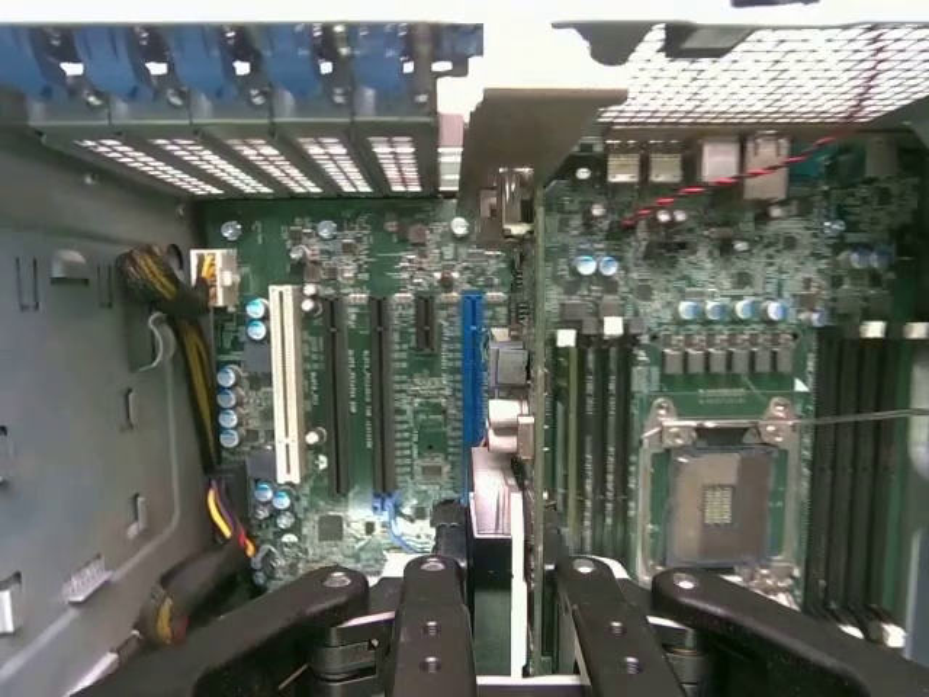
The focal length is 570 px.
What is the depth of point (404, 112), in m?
0.144
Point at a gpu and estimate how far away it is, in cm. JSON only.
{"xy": [492, 511], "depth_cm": 12.6}
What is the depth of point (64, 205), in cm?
16.6
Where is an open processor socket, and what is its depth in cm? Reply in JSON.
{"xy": [719, 501], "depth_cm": 26.7}
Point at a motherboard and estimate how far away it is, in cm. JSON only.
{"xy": [412, 481], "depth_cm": 26.3}
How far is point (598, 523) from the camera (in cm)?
26.6
